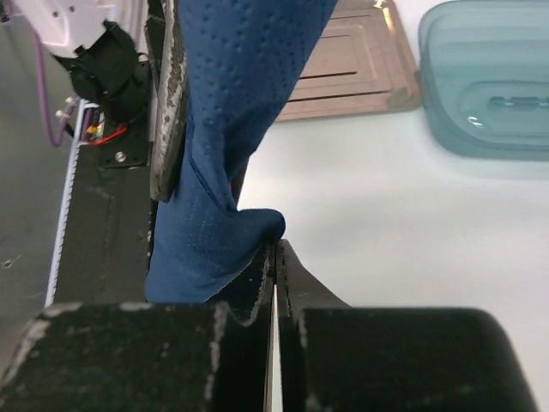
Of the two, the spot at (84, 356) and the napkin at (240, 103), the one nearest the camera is the spot at (84, 356).
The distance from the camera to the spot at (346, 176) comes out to 47.2 cm.
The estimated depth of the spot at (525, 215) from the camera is 44.2 cm.
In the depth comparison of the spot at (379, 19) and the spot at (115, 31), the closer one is the spot at (115, 31).
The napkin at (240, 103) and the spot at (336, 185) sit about 41.3 cm from each other.
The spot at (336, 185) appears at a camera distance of 46.8 cm.
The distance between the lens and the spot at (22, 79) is 56.5 cm.
